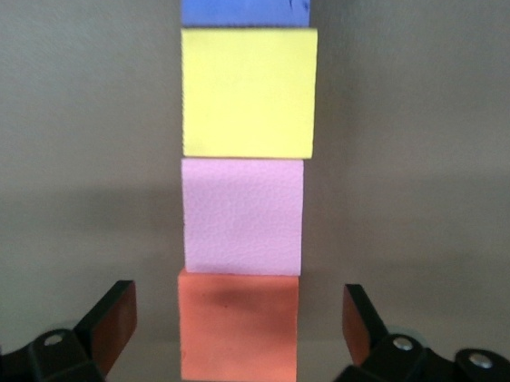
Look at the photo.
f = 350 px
Input: How wide is the pinkish-purple block at [242, 204] from the gripper's point of view?
Output: Around 5.9 centimetres across.
Input: What's the z-distance of the pinkish-purple block at [242, 204] from the camera?
Output: Looks like 17.5 centimetres.
Input: How far are the pinkish-purple block at [242, 204] and the yellow block at [248, 77] from each other?
Output: The distance is about 6.1 centimetres.
Input: is the yellow block at [248, 77] thinner than 9.1 centimetres across
Return a boolean.
Output: true
Input: Along the viewing direction, how far away is the orange block at [238, 323]?
Output: It's about 18.5 centimetres away.
